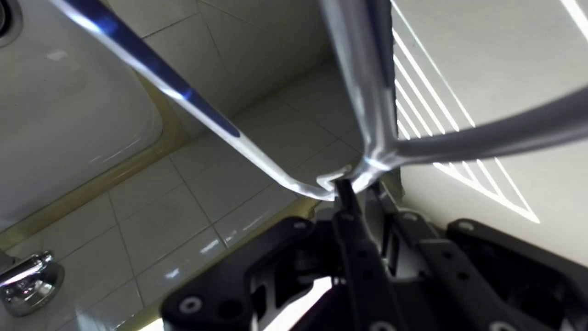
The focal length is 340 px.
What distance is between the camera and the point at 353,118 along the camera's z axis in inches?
20.70

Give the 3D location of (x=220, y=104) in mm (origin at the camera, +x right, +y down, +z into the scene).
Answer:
(-135, -112, 601)

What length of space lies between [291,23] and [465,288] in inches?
23.52

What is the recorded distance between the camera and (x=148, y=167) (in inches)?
22.65

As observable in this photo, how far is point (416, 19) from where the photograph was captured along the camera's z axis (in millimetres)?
236

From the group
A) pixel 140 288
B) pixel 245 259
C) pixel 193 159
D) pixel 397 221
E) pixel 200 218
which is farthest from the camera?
pixel 193 159

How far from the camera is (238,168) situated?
0.512m

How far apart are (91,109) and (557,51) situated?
2.227 ft

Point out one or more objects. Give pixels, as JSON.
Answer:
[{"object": "pale hanger", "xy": [257, 153]}]

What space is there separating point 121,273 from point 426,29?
0.431m

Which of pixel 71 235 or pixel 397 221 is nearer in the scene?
pixel 397 221

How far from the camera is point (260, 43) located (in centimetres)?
58.8

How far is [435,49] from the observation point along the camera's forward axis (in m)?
0.237

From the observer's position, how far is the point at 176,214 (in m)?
0.476

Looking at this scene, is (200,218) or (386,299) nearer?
(386,299)

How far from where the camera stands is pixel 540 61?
18.4 cm

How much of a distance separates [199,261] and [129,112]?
12.86 inches

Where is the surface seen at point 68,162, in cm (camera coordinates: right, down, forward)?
(-38.2, -0.7, 56.4)
